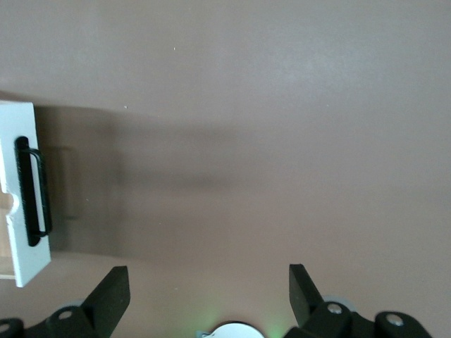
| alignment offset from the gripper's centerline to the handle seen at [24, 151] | left 33 centimetres, then up 6 centimetres |
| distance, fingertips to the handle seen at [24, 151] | 45 centimetres |
